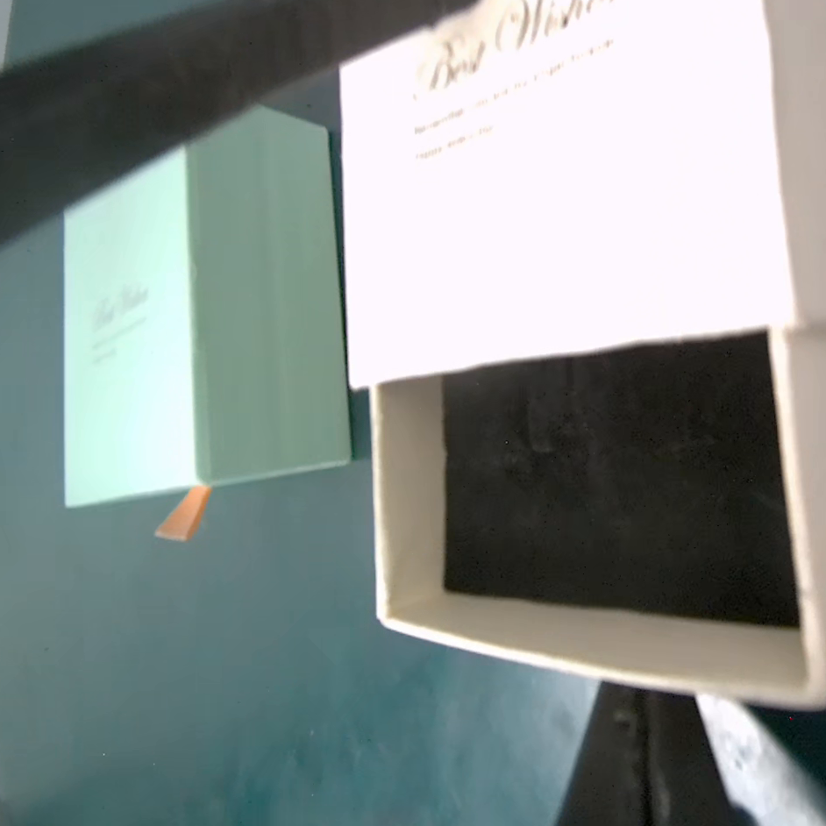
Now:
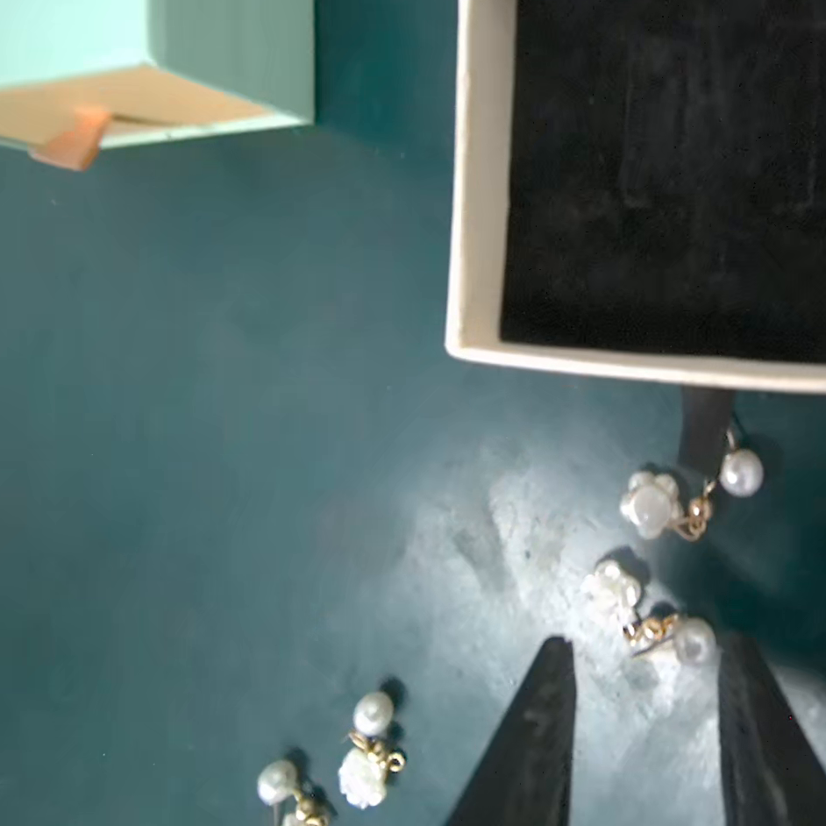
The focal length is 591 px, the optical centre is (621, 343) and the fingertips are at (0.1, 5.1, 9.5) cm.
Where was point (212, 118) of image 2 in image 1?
[277, 477]
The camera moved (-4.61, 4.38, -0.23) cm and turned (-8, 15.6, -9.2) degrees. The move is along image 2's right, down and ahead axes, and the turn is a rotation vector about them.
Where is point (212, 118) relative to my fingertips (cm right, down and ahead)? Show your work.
Same point in image 1: (277, 477)
Lens distortion: small, but non-square pixels can throw off triangulation
Estimated depth ≈ 14.0 cm
Right of the camera ≈ -9.7 cm
Down from the camera ≈ -5.0 cm
Offset = (right, down, depth) − fingertips = (-9.7, -5.0, 14.0) − (0.1, 5.1, 9.5) = (-9.8, -10.1, 4.5) cm
Between the fingers? no
